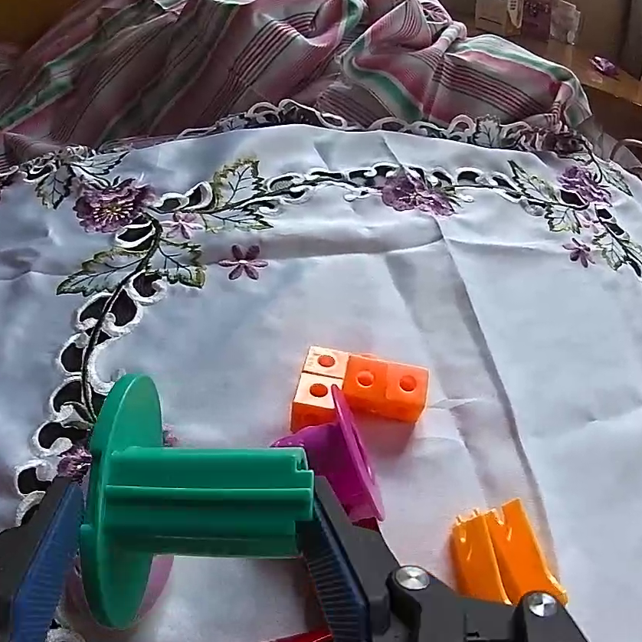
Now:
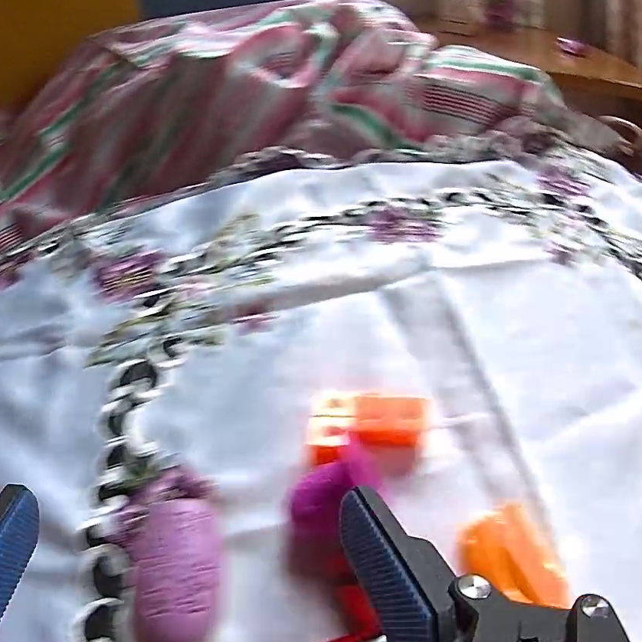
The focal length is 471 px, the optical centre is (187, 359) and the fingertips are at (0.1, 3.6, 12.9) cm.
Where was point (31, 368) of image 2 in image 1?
out of view
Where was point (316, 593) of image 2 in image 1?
[279, 577]
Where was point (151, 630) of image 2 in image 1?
[84, 597]
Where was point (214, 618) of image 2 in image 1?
[159, 592]
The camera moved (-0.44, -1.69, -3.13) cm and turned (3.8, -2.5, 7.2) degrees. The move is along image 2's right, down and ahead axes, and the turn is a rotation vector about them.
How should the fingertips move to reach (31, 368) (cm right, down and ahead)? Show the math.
In image 1: out of view, so can't triangulate
Depth ≈ 33.7 cm
Right of the camera ≈ -11.6 cm
Down from the camera ≈ 0.7 cm
From the fingertips = (right, down, depth) - fingertips = (-11.6, 0.7, 33.7) - (0.1, 3.6, 12.9) = (-11.7, -2.9, 20.8) cm
Between the fingers? no
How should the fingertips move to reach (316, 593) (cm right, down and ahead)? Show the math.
In image 1: (279, 577)
Lens distortion: too large to triangulate
Depth ≈ 19.3 cm
Right of the camera ≈ 5.9 cm
Down from the camera ≈ 10.8 cm
From the fingertips = (right, down, depth) - fingertips = (5.9, 10.8, 19.3) - (0.1, 3.6, 12.9) = (5.8, 7.2, 6.4) cm
Between the fingers? no
